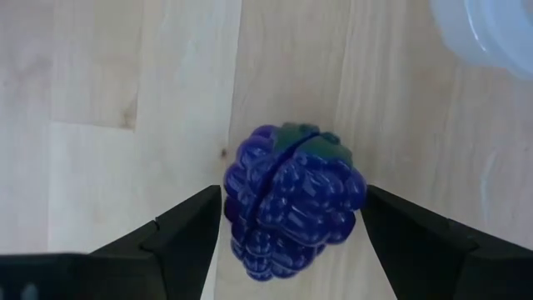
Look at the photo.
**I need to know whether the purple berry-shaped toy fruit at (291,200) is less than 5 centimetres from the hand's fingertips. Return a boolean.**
True

